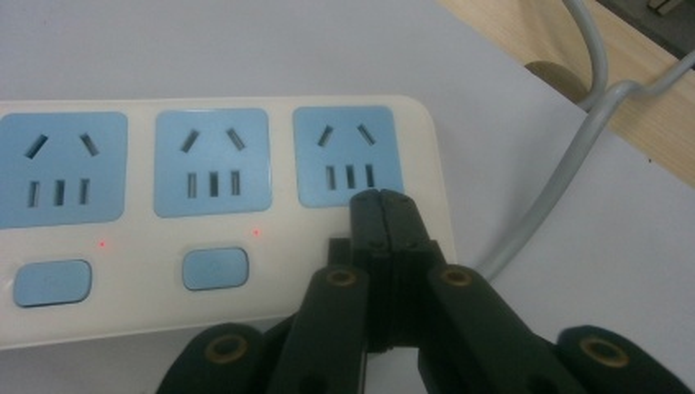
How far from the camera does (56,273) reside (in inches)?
3.79

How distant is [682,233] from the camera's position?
165mm

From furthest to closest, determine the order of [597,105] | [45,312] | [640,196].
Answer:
[640,196]
[597,105]
[45,312]

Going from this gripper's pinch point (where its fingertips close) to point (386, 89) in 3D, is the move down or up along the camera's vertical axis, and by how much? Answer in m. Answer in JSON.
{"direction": "up", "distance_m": 0.055}

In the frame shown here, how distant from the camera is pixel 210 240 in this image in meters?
0.104

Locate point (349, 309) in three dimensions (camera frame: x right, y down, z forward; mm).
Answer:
(1, 20, 63)

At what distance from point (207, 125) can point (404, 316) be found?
82 mm

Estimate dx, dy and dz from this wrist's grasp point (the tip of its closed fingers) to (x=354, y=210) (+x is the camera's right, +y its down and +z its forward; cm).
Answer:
(-0.7, -0.2, -1.0)

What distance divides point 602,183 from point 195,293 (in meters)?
0.178

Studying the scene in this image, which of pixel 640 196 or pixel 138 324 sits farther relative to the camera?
pixel 640 196

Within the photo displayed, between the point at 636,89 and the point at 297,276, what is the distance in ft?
0.512

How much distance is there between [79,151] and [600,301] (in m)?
0.202

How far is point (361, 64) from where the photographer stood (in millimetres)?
161

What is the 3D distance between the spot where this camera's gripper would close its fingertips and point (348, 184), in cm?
1.4

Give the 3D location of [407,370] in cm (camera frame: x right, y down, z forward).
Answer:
(2.2, 6.4, 13.1)

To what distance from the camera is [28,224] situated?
0.098 metres

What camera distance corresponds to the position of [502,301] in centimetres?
6.5

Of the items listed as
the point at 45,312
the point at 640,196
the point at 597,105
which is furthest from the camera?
the point at 640,196

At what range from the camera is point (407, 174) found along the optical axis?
0.119 metres

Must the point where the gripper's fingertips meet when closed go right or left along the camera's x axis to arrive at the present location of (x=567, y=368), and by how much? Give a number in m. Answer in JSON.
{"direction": "right", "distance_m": 0.025}

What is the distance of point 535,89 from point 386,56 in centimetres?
7.5

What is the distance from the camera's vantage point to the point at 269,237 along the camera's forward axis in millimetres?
107

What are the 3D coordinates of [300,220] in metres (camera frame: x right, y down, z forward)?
(-0.014, 0.007, 0.110)

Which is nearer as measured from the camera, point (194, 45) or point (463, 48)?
point (194, 45)

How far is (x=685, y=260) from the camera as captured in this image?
162mm

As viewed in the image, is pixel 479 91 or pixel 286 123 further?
pixel 479 91

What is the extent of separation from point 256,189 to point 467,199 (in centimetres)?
9.1
